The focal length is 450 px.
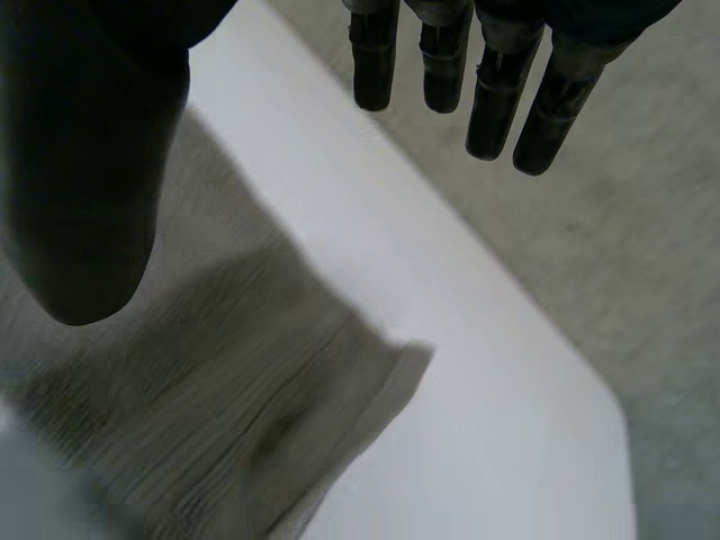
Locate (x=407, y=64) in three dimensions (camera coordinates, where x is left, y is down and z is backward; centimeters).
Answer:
(-7.2, -28.0, -61.4)

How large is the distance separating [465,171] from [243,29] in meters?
0.350

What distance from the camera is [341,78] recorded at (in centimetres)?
66.3

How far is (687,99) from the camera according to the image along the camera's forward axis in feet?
1.594

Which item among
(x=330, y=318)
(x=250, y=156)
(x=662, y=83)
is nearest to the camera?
(x=330, y=318)

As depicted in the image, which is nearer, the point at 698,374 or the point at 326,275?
the point at 326,275

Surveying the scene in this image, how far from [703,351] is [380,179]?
1.503ft

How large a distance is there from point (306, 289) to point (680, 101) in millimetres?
472

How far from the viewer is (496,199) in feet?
2.009

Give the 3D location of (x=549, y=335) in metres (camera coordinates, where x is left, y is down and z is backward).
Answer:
(-0.258, 0.093, -0.589)

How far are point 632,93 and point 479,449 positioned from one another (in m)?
0.441

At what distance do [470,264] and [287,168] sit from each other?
10.52 inches

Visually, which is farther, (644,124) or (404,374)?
(644,124)

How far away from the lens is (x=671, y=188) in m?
0.516

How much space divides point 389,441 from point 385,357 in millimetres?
70

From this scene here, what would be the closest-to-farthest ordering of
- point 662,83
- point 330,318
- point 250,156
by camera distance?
point 330,318 < point 250,156 < point 662,83

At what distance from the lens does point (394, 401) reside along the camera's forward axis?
31.5cm

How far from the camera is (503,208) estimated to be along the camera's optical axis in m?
0.612

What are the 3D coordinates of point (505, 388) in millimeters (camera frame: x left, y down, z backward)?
(-143, 117, -422)

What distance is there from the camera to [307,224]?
0.397 metres

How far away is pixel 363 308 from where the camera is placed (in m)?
0.364

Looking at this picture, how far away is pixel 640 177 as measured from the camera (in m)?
0.527

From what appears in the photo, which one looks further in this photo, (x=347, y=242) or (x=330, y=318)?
(x=347, y=242)
